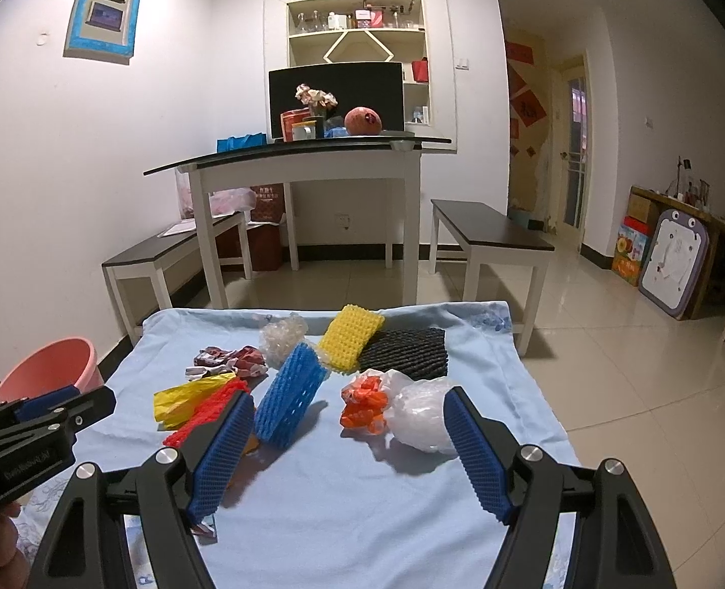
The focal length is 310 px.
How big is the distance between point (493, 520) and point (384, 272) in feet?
5.73

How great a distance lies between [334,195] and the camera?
1.91 metres

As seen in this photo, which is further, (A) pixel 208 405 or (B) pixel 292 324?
(B) pixel 292 324

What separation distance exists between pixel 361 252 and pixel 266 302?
77.3cm

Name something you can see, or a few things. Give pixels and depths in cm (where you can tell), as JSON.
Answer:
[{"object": "white plastic wad", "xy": [421, 413], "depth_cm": 21.1}, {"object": "blue foam net", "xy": [289, 399]}, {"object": "black net", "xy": [405, 353]}]

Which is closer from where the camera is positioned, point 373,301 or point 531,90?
point 373,301

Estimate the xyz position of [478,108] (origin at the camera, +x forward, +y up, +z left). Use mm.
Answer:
(1625, 1191, -740)

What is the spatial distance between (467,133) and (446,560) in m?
2.06

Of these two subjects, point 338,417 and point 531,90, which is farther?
point 531,90

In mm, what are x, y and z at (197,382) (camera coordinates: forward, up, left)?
(261, -83, 159)

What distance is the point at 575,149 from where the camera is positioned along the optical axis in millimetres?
2405

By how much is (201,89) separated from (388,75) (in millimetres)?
1173

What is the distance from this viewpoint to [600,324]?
1.29 metres

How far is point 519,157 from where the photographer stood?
272.3 cm

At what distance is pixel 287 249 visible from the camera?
201.5 cm

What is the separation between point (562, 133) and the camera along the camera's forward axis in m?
2.44

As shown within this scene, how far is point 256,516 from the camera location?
0.18 meters

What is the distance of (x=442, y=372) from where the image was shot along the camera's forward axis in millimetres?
308
